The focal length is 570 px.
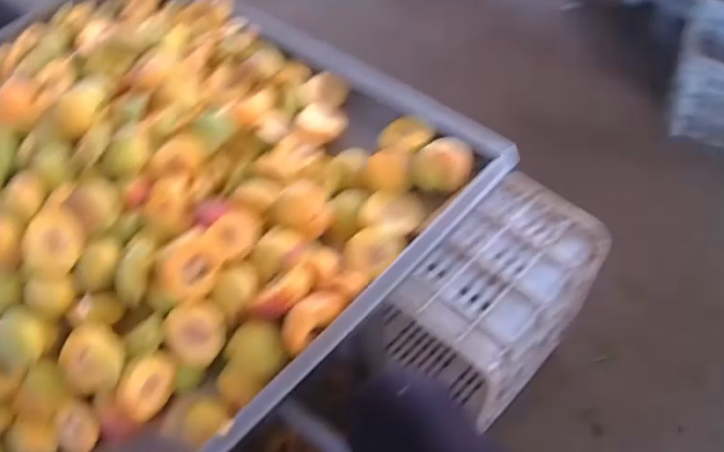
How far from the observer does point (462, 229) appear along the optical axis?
0.76 m

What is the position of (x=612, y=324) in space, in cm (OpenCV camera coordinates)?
(48.2, 20.1, 101.7)

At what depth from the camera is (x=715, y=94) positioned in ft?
3.67

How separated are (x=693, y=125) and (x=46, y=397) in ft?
4.75

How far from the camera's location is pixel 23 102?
65.4 cm

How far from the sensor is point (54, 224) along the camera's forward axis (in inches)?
21.90

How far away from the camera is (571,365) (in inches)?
37.44

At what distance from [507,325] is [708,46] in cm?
111.4

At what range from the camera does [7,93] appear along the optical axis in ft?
2.17

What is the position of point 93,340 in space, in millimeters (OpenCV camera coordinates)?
(-287, 126, 547)

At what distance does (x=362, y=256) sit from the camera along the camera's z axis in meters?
0.64

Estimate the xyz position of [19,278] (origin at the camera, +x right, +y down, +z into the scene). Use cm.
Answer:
(-38.0, 6.6, 54.2)

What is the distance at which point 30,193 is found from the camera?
587 millimetres

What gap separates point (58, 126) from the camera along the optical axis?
0.65 meters
